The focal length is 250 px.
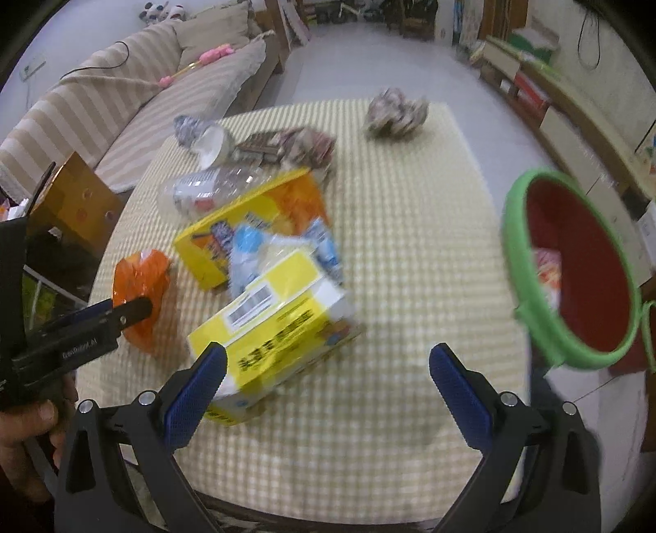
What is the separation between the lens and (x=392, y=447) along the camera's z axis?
0.153m

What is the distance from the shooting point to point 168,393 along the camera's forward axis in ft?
0.218

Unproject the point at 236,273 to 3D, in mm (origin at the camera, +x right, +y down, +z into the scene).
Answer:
(-69, -2, 181)

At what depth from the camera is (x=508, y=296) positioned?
0.187 metres

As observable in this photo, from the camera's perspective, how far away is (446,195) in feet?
0.783

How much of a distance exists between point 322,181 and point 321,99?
4.096 ft

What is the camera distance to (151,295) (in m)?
0.187

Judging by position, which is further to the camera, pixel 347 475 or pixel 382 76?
pixel 382 76

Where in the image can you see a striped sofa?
[123,94]

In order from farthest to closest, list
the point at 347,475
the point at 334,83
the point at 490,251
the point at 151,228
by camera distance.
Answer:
the point at 334,83 → the point at 151,228 → the point at 490,251 → the point at 347,475

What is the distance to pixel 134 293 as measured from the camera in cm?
17.2

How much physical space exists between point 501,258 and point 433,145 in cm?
17.0

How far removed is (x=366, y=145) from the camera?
28.3 centimetres

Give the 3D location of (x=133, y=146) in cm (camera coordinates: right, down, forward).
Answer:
(-62.4, -41.5, 54.0)

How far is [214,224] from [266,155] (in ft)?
0.458

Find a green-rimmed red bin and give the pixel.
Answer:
(574,271)

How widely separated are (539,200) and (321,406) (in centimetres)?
34.6

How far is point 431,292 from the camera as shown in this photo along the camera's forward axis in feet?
0.656
